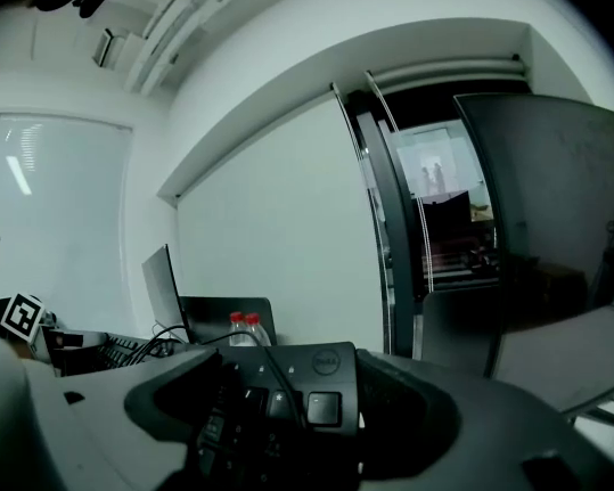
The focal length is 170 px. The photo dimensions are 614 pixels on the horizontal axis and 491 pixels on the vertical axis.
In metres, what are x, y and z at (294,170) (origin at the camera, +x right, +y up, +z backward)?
(-0.043, 0.284, -0.627)

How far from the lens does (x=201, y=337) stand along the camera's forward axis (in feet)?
1.961

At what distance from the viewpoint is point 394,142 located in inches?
22.95

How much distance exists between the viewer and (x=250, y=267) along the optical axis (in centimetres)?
71.0

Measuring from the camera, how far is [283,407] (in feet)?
0.216

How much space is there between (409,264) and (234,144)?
3.094 feet

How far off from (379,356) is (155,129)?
6.127 feet

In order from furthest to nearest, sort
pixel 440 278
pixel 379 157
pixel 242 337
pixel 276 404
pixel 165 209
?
pixel 165 209 > pixel 379 157 > pixel 440 278 > pixel 242 337 > pixel 276 404

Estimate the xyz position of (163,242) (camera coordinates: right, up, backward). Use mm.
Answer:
(-997, 49, -967)

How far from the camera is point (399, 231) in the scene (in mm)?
540

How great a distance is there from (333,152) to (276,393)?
64.2 cm

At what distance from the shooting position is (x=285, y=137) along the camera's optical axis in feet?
2.136

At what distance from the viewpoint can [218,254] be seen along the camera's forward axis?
81.8 cm

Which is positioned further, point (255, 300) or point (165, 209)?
point (165, 209)

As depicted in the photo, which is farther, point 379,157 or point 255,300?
point 379,157

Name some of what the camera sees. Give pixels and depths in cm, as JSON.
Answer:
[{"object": "keyboard", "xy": [303, 410], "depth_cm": 6.4}]

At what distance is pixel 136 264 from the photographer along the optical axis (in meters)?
0.789

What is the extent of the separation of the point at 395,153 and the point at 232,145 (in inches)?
29.47
